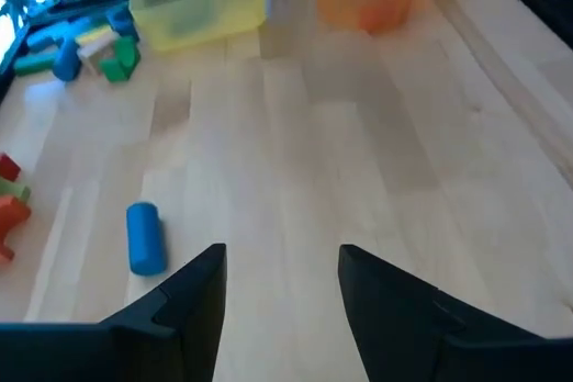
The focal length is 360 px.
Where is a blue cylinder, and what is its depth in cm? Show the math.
Position in the image: (144, 231)
Opposite edges: (139, 202), (149, 275)
Size in the image = sqrt((149 - 139)**2 + (275 - 202)**2) = 74 px
Real size ~ 6.6 cm
Distance from the camera = focal length * real size / size in the image = 360 * 6.6 / 74 = 32.1 cm
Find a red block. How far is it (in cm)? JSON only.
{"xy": [4, 213], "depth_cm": 35.7}
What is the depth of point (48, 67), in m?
0.538
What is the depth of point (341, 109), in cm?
38.2
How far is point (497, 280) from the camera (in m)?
0.257
